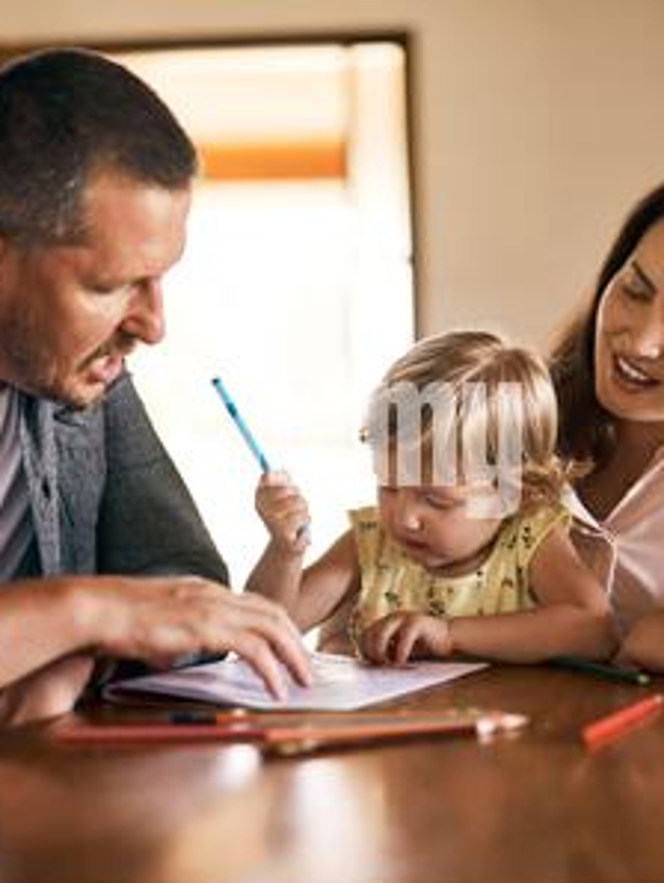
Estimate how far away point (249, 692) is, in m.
1.272
